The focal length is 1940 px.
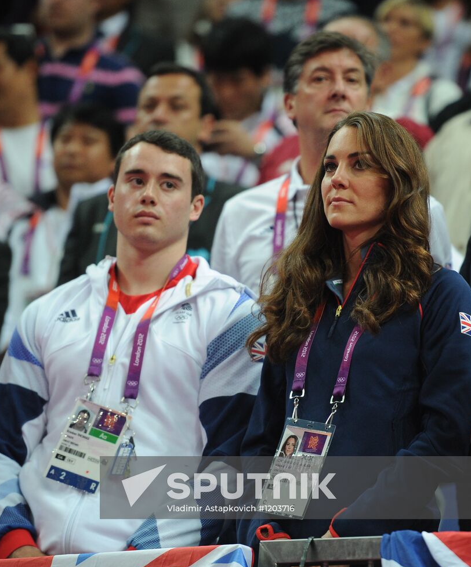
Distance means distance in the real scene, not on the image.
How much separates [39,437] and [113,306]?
60 centimetres

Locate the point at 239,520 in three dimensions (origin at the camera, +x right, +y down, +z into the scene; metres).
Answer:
(0.01, 0.83, 6.83)

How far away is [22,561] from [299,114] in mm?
3796

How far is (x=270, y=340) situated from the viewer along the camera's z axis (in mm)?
6867

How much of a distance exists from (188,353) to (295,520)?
1.27m

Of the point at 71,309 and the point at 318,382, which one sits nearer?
the point at 318,382

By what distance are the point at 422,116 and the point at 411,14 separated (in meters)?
1.88

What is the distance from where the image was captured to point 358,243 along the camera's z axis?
696 centimetres

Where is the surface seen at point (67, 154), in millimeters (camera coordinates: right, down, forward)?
(-1132, -868, 13103)

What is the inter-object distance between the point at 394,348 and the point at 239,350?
4.24 ft

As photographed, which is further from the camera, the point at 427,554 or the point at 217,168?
the point at 217,168

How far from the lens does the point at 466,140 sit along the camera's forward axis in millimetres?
10798

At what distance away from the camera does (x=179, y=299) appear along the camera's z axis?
7.74m

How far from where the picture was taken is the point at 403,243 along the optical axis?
21.8ft

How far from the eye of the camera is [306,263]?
23.2 feet

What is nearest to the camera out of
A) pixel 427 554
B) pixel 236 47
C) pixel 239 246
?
pixel 427 554

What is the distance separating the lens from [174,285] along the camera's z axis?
7914mm

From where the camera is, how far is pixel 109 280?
811 cm

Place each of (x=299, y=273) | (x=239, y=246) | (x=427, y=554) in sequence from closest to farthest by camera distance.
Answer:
(x=427, y=554)
(x=299, y=273)
(x=239, y=246)

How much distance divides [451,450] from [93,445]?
1.70 metres

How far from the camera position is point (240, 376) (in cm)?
747

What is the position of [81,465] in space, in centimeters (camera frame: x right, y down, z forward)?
(-57, 67, 722)
